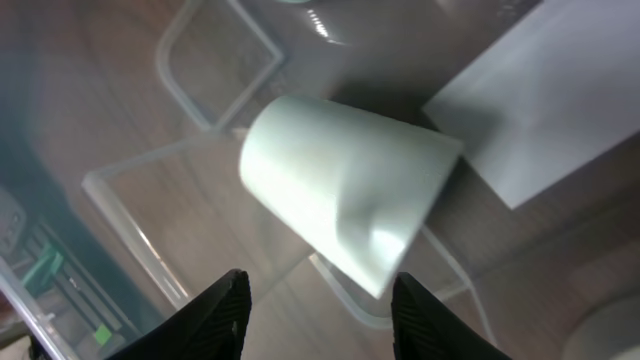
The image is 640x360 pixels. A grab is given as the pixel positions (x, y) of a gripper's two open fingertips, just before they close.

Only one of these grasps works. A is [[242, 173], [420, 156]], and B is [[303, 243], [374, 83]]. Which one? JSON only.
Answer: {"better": "B", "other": "finger_hits_object"}

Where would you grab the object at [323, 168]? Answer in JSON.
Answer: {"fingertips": [[323, 261], [364, 77]]}

